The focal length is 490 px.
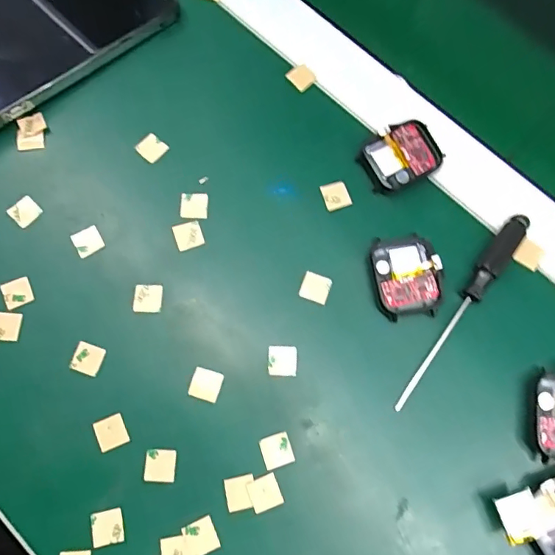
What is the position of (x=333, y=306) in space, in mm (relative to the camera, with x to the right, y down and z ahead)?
(32, 17, 277)

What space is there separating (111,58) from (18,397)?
8.38 inches

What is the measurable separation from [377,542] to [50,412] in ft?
0.60

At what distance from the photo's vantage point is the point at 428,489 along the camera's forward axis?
254 millimetres

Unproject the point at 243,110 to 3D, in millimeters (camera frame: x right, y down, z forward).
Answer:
(-22, -108, 314)

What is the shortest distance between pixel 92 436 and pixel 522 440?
230 millimetres

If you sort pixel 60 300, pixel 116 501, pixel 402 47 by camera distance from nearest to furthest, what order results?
pixel 116 501
pixel 60 300
pixel 402 47

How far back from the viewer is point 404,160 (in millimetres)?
293

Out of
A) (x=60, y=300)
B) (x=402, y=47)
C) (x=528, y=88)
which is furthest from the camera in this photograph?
(x=528, y=88)

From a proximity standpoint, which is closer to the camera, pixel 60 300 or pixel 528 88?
pixel 60 300

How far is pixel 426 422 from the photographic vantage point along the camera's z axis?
0.26m

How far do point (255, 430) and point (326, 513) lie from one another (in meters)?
0.06

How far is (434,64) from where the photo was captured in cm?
92.0

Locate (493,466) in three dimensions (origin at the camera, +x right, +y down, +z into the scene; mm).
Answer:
(115, 100, 258)

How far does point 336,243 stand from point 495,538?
0.18 m

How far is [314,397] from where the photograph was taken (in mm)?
263

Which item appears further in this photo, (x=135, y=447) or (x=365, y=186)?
(x=365, y=186)

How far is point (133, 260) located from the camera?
282 mm

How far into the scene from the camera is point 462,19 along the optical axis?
880 millimetres

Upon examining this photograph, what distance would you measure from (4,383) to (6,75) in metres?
0.20

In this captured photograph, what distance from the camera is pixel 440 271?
0.896ft

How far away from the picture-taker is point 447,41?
910 mm
